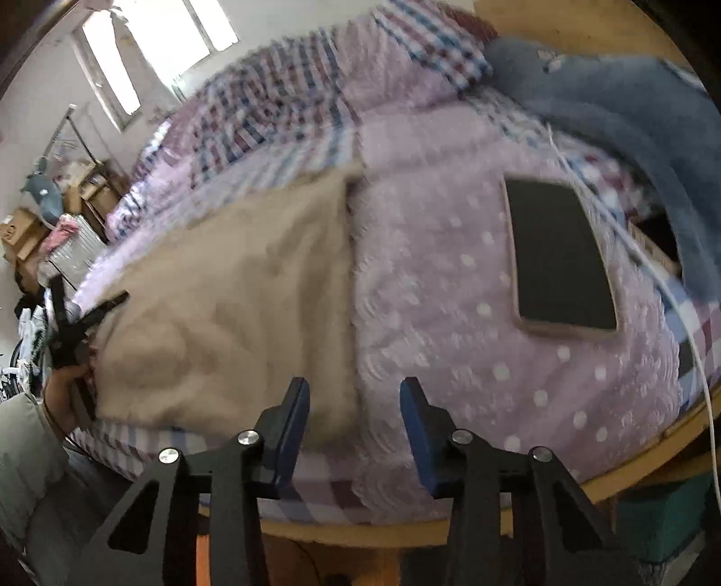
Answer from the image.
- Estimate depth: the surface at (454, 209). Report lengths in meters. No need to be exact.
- about 0.22 meters
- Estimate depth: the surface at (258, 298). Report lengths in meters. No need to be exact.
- about 0.21 meters
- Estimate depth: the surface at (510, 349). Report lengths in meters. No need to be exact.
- about 0.15 meters
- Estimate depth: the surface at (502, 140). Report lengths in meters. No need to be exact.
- about 0.31 meters
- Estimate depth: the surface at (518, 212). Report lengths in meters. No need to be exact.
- about 0.20 meters
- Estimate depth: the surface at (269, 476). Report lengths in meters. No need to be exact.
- about 0.06 meters
